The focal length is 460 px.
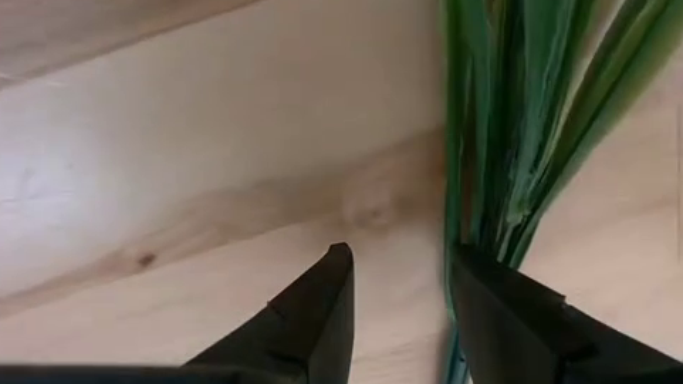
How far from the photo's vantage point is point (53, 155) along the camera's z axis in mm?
104

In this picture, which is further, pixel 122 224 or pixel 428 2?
pixel 122 224

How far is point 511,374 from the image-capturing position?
0.06 m

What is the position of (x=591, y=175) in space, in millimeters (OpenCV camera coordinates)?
(62, -4, 110)

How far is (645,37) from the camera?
95 mm

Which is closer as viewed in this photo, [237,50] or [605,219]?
[237,50]

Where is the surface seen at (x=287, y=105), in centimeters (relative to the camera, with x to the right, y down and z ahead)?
(-1.1, -1.9, 10.0)

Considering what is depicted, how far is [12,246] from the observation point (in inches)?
4.47

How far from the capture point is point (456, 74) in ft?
0.32

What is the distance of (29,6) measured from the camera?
90mm

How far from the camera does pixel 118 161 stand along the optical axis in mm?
105

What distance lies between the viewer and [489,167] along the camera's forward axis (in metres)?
0.11

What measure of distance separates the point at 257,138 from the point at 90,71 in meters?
0.04

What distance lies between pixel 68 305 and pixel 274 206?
2.37 inches

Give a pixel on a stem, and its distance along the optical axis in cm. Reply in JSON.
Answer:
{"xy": [455, 192], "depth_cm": 10.8}

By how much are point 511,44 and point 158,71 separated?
7.4cm

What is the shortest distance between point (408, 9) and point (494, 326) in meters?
0.06
